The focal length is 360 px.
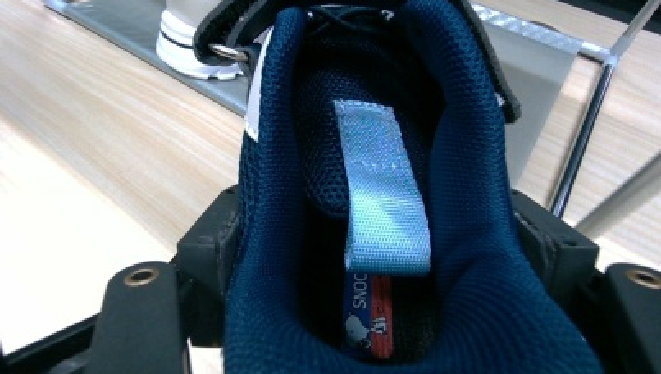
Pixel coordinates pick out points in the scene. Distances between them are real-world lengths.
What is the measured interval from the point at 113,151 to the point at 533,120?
0.32 meters

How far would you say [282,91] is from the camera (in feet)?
0.25

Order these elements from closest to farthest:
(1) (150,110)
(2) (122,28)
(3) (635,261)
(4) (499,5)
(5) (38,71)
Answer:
(3) (635,261) → (1) (150,110) → (5) (38,71) → (2) (122,28) → (4) (499,5)

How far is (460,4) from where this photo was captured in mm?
79

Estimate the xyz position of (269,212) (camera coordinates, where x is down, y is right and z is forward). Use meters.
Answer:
(0.005, -0.012, 0.073)

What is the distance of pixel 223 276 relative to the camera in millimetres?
71

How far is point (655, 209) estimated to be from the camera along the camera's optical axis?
24.3cm

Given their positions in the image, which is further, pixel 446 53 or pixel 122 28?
pixel 122 28

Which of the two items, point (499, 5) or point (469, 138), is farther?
point (499, 5)

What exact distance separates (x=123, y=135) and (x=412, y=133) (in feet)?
0.81

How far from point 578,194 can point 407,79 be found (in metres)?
0.22

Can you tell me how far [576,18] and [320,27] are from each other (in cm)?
41.7

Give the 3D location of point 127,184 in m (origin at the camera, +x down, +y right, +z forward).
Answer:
(-0.002, -0.136, 0.240)

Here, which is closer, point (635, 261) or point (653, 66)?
point (635, 261)

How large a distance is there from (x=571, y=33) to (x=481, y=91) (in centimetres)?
38.5

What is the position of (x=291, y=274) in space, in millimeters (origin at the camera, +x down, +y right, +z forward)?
(18, -8, 73)

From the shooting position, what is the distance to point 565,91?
305 mm

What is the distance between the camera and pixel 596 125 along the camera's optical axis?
11.15 inches

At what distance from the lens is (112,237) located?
0.22 m

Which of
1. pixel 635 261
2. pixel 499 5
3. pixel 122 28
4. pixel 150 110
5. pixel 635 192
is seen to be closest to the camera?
pixel 635 192

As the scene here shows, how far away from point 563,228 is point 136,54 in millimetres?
344

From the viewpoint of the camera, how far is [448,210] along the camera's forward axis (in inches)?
2.97

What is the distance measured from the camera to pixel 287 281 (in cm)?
7.1
